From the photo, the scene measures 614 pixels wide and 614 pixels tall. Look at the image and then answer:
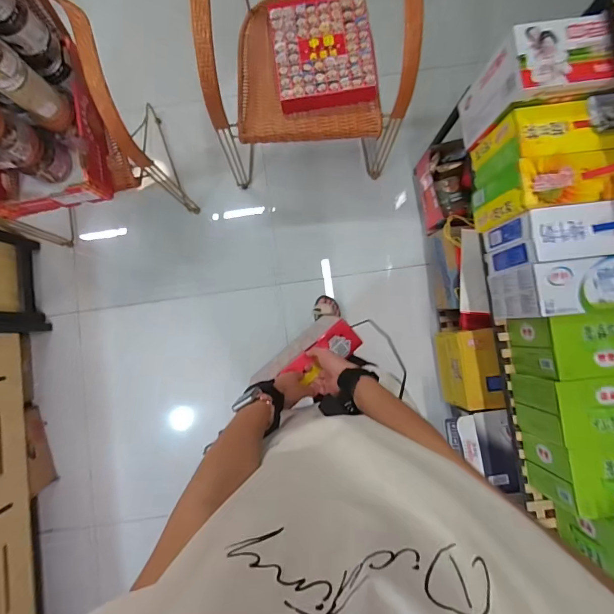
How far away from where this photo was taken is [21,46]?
793 mm

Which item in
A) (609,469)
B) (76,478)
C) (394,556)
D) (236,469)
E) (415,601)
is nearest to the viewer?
(415,601)

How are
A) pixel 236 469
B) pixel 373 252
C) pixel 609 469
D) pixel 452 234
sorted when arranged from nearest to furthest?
pixel 236 469
pixel 609 469
pixel 452 234
pixel 373 252

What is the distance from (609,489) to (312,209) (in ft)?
4.252

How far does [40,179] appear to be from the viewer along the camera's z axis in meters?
0.992

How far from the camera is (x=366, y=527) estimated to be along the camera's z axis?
0.826 ft

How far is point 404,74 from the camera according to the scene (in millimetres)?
887

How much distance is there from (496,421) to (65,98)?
1527 millimetres

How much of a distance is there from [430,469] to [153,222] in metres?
1.430

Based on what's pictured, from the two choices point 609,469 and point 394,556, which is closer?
point 394,556

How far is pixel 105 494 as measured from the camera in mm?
1372

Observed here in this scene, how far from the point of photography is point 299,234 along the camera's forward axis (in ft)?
5.381

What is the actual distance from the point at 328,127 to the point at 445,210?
47.2cm

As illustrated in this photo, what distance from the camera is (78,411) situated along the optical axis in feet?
4.615

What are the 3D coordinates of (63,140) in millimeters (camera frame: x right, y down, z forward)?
(-662, -456, 972)

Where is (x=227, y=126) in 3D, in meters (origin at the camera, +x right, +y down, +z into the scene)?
(-0.223, -0.511, 1.009)

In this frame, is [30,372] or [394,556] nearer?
[394,556]

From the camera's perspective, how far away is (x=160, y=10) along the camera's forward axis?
50.97 inches

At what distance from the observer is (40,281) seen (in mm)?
1404

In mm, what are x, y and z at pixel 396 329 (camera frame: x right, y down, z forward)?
(358, 85, 1467)

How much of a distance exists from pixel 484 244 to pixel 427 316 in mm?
474

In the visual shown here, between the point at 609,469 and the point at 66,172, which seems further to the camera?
the point at 66,172

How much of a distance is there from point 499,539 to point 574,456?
73.0 centimetres
